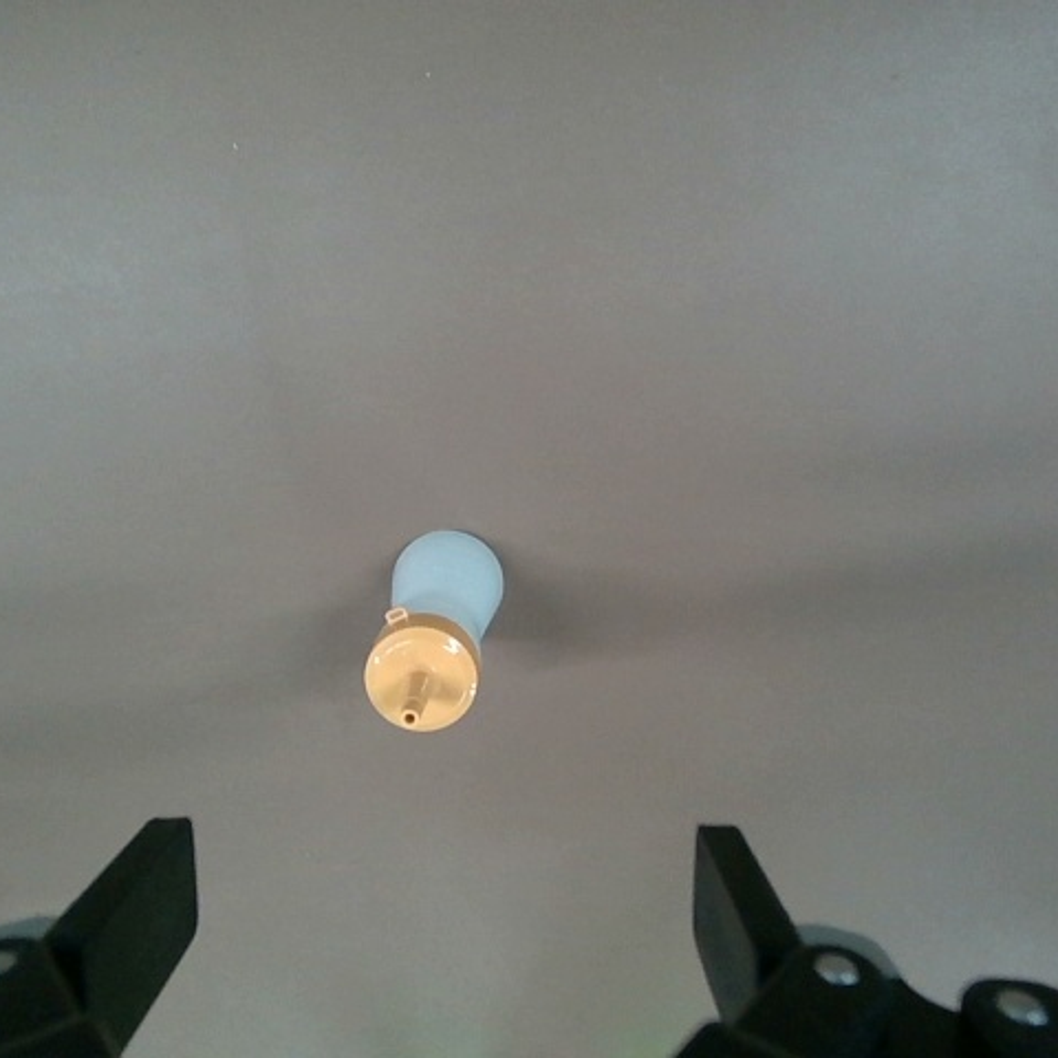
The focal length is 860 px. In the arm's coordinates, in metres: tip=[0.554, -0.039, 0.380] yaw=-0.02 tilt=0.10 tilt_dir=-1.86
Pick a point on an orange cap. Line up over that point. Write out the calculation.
Orange cap: pixel (424, 675)
Where the gripper would land: (500, 501)
Offset right in the image ≈ -0.033 m
Offset up in the image ≈ -0.055 m
Image right, in the arm's axes = (cos(yaw), sin(yaw)) = (cos(-0.02), sin(-0.02)) = (1.000, -0.020)
Image up, in the arm's axes = (-sin(yaw), cos(yaw)) = (0.020, 1.000)
Move = offset right × image right + offset up × image up = -0.033 × (1.000, -0.020) + (-0.055) × (0.020, 1.000) = (-0.034, -0.054) m
New position = tip + move = (0.554, -0.039) + (-0.034, -0.054) = (0.520, -0.093) m
Length of the move = √((-0.034)² + (-0.054)²) = 0.064 m
Lined up before the move (within 0.02 m)? 0.064 ≥ 0.02, so no
